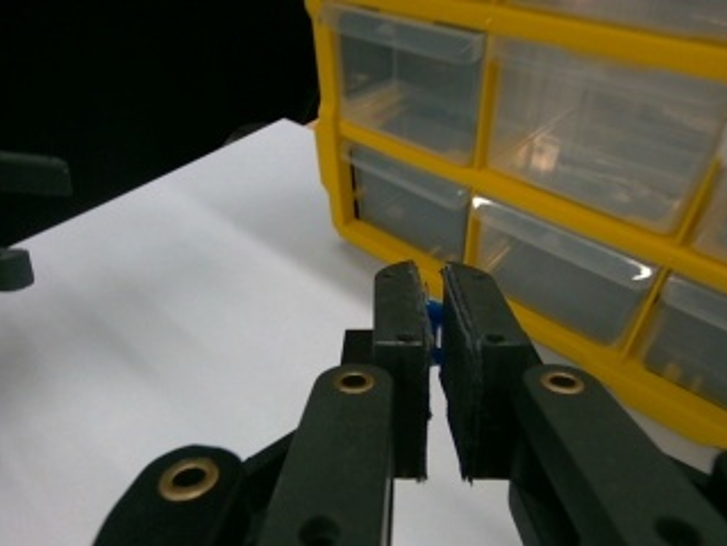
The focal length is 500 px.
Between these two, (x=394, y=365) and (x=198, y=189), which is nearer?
(x=394, y=365)

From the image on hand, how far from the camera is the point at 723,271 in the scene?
0.755 feet

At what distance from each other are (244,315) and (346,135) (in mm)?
161

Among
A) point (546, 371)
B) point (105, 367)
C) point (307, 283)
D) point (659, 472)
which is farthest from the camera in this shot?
point (307, 283)

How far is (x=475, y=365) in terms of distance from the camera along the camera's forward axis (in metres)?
0.077

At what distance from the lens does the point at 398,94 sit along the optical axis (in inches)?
12.64

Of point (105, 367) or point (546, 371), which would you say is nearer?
point (546, 371)

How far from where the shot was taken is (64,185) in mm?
331

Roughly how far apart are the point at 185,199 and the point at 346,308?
9.59 inches

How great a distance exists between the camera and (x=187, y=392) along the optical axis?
0.344m

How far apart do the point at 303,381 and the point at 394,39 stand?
0.226m

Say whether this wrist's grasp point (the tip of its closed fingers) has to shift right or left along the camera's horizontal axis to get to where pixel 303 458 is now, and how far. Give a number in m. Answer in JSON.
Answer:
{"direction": "left", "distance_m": 0.021}

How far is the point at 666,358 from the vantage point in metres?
0.288

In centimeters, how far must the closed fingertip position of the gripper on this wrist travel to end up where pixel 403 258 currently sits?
28.7

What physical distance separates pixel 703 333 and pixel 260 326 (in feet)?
0.965

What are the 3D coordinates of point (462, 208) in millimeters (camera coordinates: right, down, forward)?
(67, -44, 331)

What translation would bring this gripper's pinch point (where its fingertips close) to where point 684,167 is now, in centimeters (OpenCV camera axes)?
(13.8, -5.6, 11.3)

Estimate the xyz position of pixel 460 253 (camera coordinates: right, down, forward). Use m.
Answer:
(0.073, -0.014, 0.368)

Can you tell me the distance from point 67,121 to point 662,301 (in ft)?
4.009

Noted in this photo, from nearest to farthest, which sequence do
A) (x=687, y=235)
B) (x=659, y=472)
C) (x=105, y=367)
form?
(x=659, y=472)
(x=687, y=235)
(x=105, y=367)

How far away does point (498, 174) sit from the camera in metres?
0.302

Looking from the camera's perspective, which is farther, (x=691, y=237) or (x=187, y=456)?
(x=691, y=237)

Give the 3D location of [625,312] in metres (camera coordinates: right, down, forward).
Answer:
(0.160, 0.024, 0.292)

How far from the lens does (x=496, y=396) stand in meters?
0.077

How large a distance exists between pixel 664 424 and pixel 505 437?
0.280 meters

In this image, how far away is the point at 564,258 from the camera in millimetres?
286

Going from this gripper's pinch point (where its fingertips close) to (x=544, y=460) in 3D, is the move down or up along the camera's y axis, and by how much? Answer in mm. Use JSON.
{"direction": "down", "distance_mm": 18}
